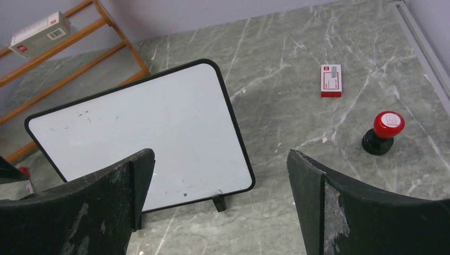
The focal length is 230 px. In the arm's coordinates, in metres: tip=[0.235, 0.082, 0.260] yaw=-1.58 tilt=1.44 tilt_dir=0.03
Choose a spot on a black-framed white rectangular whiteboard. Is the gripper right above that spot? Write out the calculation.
Black-framed white rectangular whiteboard: pixel (166, 113)
Going straight down, the gripper lands at: (265, 223)
Error right in the picture ≈ -0.108 m
Error up in the picture ≈ 0.118 m
Picture right, in the arm's axes = (cos(yaw), sin(yaw)) = (cos(-1.58), sin(-1.58)) = (-0.009, -1.000)
Picture up, in the arm's axes = (-sin(yaw), cos(yaw)) = (1.000, -0.009)
Move = error right × picture right + error up × picture up = -0.108 × (-0.009, -1.000) + 0.118 × (1.000, -0.009) = (0.119, 0.107) m
Target = tip + move = (0.235, 0.082) + (0.119, 0.107) = (0.354, 0.189) m
Distance to move = √(0.119² + 0.107²) = 0.160 m
Lined up (within 0.02 m)? 0.160 ≥ 0.02, so no
